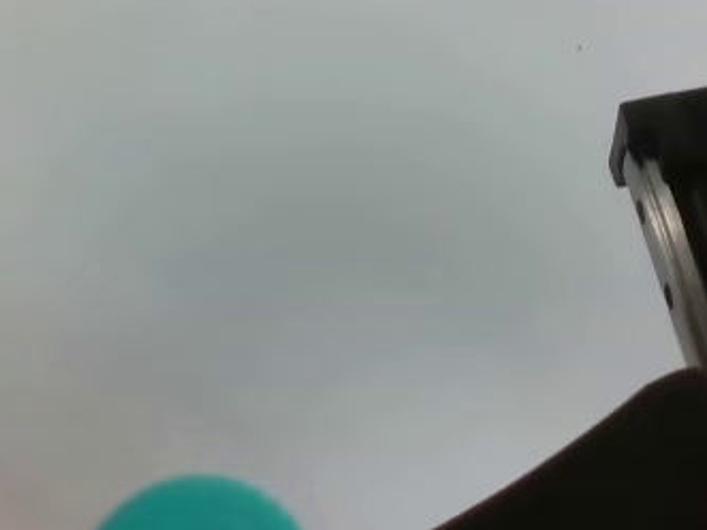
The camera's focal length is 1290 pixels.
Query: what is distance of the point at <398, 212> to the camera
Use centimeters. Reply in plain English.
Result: The depth of the point at <398, 212> is 50.6 cm.
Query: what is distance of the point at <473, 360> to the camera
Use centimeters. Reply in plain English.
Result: The depth of the point at <473, 360> is 47.3 cm.
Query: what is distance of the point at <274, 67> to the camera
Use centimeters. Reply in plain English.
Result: The depth of the point at <274, 67> is 54.1 cm.
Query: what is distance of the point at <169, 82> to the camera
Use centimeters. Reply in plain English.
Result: The depth of the point at <169, 82> is 52.7 cm.
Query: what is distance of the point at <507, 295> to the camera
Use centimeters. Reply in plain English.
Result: The depth of the point at <507, 295> is 49.2 cm.
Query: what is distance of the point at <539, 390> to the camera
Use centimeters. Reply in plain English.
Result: The depth of the point at <539, 390> is 47.0 cm.
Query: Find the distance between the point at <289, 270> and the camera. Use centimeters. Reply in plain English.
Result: Looking through the camera, the point at <289, 270> is about 48.2 cm away.
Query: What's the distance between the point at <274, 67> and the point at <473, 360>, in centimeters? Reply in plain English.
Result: The straight-line distance between the point at <274, 67> and the point at <473, 360> is 15.6 cm.
